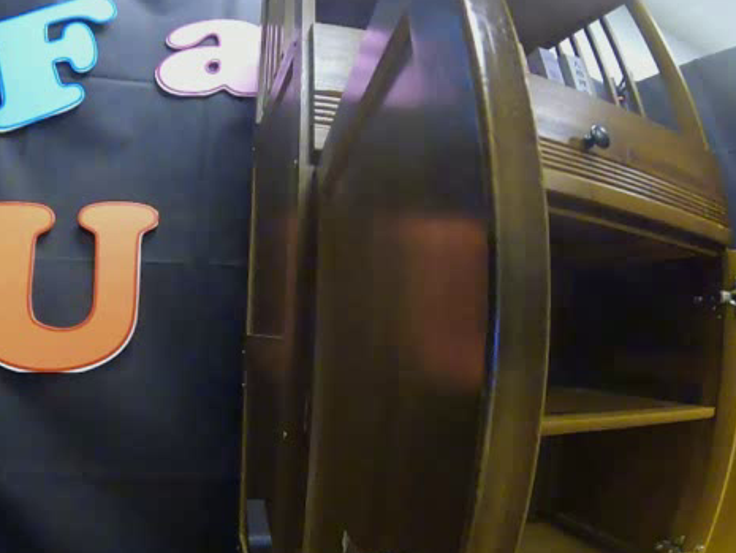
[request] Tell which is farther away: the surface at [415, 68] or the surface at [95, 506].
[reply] surface at [95, 506]
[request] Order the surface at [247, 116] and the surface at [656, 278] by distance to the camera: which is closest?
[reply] surface at [656, 278]
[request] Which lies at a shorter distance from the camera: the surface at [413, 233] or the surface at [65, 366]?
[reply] surface at [413, 233]
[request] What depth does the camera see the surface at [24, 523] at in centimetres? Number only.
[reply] 55.3
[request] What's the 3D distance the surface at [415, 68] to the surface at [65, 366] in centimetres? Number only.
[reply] 68.2
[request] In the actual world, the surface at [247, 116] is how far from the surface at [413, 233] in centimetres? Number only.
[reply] 74.8
